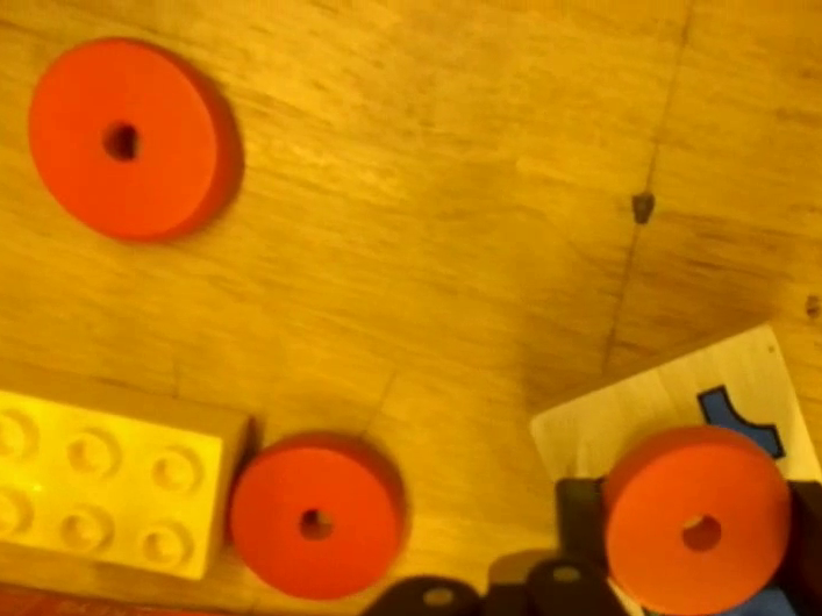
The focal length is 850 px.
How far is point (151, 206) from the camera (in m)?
0.165
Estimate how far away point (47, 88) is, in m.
0.159
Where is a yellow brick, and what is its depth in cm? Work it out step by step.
Pixel: (41, 460)
Edge pixels: (37, 547), (73, 379)
Span in the image = sqrt((73 - 37)^2 + (547 - 379)^2) = 172 px
True span ≈ 3.5 cm
Depth = focal length * true span / span in the image = 850 * 3.5 / 172 = 17.3 cm
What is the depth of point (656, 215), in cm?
17.6
